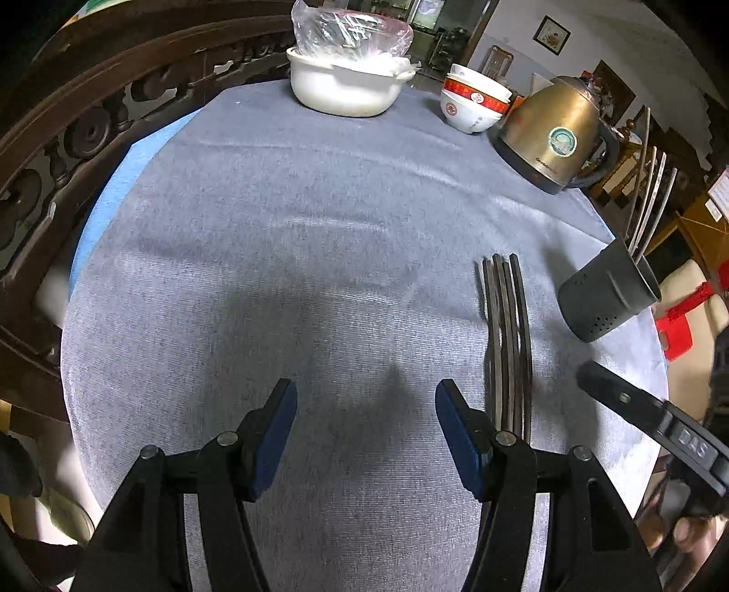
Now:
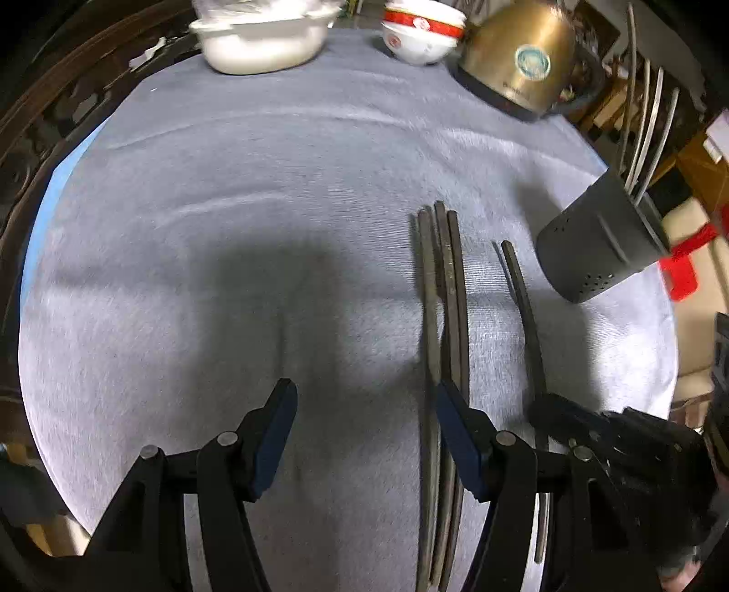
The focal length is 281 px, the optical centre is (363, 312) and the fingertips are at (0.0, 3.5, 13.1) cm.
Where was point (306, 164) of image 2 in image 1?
[397, 208]
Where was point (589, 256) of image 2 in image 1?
[599, 302]
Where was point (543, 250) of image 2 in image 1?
[563, 299]
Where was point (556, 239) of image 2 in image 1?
[574, 290]
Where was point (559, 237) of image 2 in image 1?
[578, 288]
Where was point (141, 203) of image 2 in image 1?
[246, 202]
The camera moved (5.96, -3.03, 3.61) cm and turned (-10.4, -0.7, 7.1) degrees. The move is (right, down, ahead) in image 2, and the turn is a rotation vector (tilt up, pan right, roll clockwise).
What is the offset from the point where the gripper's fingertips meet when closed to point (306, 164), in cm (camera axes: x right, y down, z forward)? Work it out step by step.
Match in image 1: (397, 208)
Lens distortion: too large to triangulate
Estimated depth ≈ 17.7 cm
Right of the camera ≈ -4.0 cm
Down from the camera ≈ -10.6 cm
From the fingertips = (right, down, depth) − fingertips = (-4.0, -10.6, 17.7) − (0.0, 3.5, 13.1) = (-4.0, -14.1, 4.6) cm
Is that point where the fingertips would close? no
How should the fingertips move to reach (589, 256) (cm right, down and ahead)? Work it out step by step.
Match in image 1: (599, 302)
Lens distortion: large, but it has little effect on this depth
Corrected for the turn = (599, 302) rotated by (10.4, 0.7, -7.1) degrees = (607, 219)
Shift in y = 219 − 256 = -37 px
Pixels from centre = 219 − 312 = -93 px
Depth = (focal length × move down − pixels from centre × move ahead) / shift = (281 × (-3.03) − (-93) × 3.61) / (-37) = (-851.43 − (-335.73)) / (-37) = -515.7 / (-37) = 13.9 cm
Right of the camera ≈ 15.1 cm
Down from the camera ≈ -3.8 cm
From the fingertips = (right, down, depth) − fingertips = (15.1, -3.8, 13.9) − (0.0, 3.5, 13.1) = (15.1, -7.3, 0.8) cm
Is that point where the fingertips would close? no
